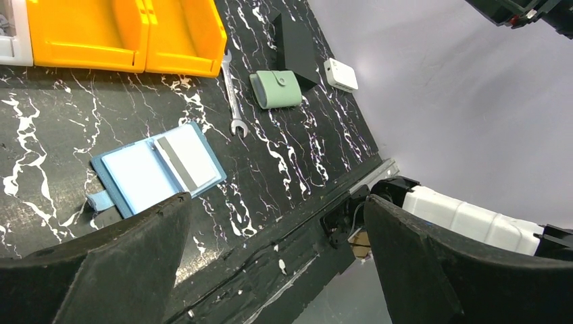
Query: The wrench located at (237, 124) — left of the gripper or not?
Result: yes
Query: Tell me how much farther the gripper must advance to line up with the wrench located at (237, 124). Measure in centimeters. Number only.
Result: 30.2
